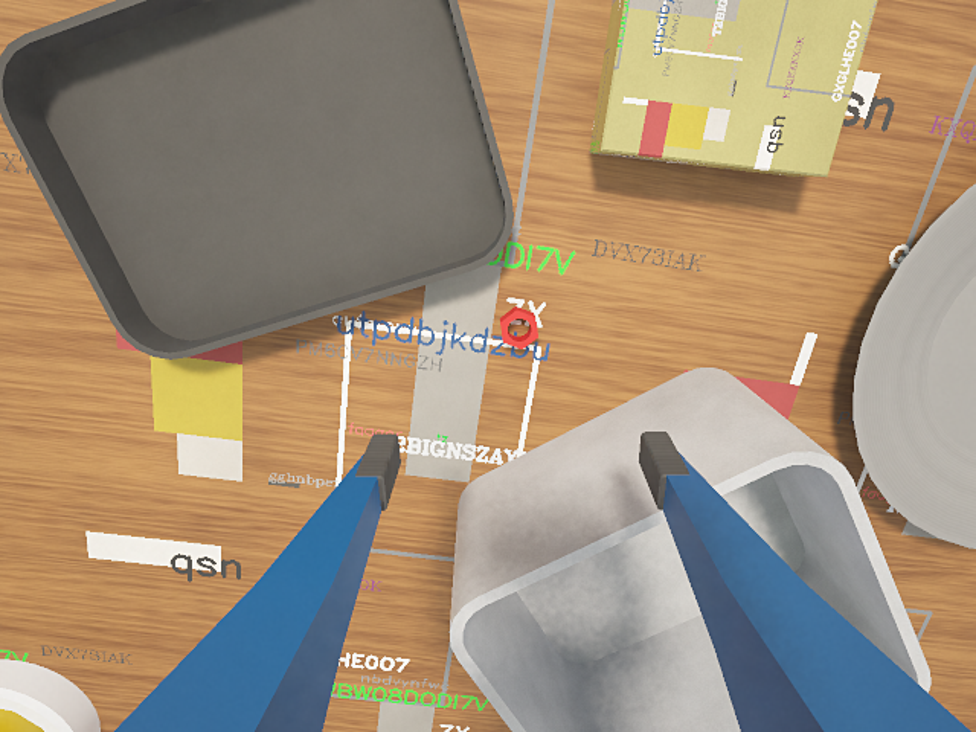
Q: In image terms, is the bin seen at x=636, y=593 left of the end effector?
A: No
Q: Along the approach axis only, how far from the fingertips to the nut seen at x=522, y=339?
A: About 109 mm
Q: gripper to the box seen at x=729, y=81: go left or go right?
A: Right
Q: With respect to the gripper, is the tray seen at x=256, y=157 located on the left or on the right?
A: Left
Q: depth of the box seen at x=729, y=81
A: About 205 mm
